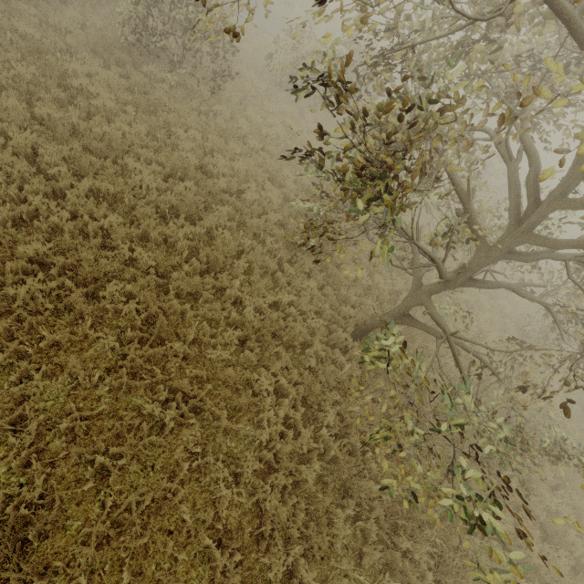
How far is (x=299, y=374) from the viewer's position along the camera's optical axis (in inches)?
249

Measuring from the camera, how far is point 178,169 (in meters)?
8.09

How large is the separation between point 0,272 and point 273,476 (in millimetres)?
5839

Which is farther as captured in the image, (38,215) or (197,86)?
(197,86)

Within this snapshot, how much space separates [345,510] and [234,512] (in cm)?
205

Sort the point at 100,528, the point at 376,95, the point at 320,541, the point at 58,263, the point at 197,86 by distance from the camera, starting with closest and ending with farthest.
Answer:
1. the point at 100,528
2. the point at 320,541
3. the point at 58,263
4. the point at 197,86
5. the point at 376,95

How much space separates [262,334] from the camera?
6363 millimetres

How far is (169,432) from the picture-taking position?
4.85 m

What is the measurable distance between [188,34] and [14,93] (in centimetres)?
607

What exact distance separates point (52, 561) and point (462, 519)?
4813mm

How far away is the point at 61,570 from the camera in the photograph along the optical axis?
357 centimetres

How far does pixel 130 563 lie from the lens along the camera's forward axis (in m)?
3.85

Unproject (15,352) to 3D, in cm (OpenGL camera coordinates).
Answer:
(-426, -94, -451)

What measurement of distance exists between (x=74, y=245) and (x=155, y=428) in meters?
3.91

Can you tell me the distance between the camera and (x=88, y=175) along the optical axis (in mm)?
6770

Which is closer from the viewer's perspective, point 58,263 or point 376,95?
point 58,263

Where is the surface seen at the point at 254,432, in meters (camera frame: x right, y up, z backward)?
(-0.68, -2.53, -5.28)

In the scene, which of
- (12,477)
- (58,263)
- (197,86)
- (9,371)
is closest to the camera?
(12,477)

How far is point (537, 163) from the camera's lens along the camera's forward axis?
14.5 ft

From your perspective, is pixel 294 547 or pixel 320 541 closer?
pixel 294 547

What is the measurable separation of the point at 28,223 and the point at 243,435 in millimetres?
5833

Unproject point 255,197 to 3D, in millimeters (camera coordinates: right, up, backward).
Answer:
(-1095, 2797, -8648)

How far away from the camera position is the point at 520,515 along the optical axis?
6.64m
